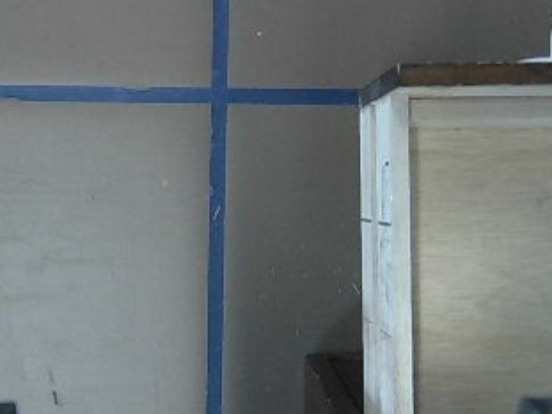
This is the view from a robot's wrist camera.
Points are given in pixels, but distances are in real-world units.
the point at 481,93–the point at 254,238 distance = 20 cm
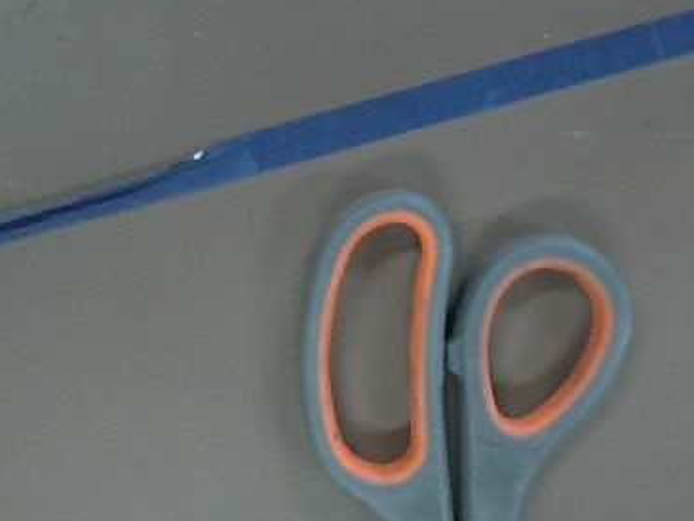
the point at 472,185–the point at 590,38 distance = 4 cm
